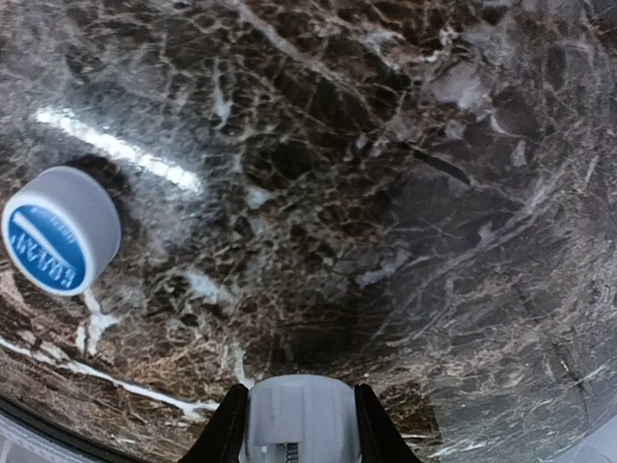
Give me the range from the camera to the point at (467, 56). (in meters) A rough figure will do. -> 0.06 m
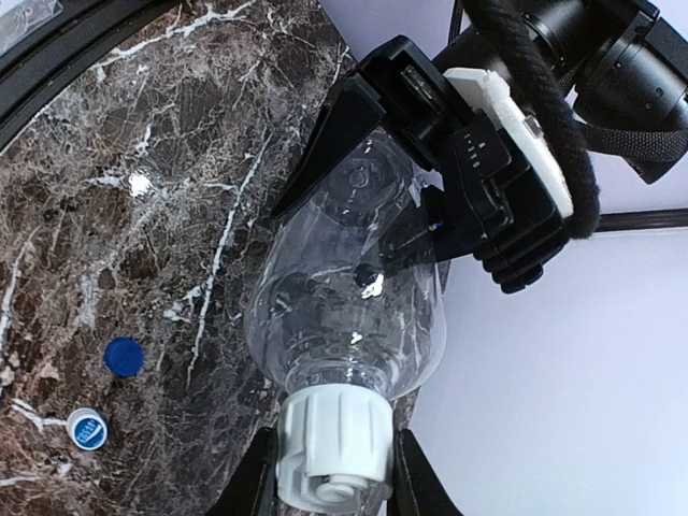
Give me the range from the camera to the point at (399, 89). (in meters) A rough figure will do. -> 0.14 m
